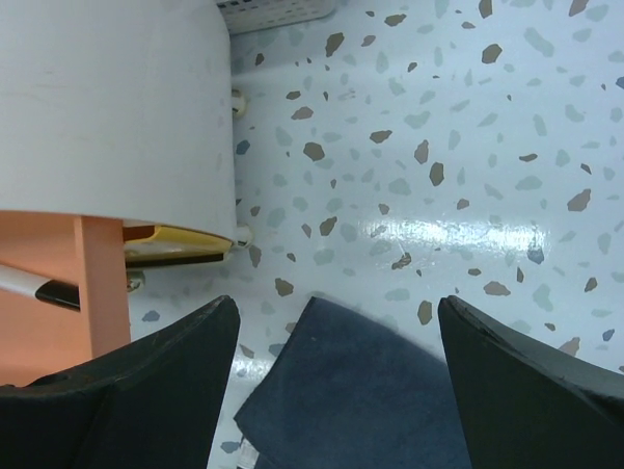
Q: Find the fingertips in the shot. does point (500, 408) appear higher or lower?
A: Lower.
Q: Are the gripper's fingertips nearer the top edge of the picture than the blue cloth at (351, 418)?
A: Yes.
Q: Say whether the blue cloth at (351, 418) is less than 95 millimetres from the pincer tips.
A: No.
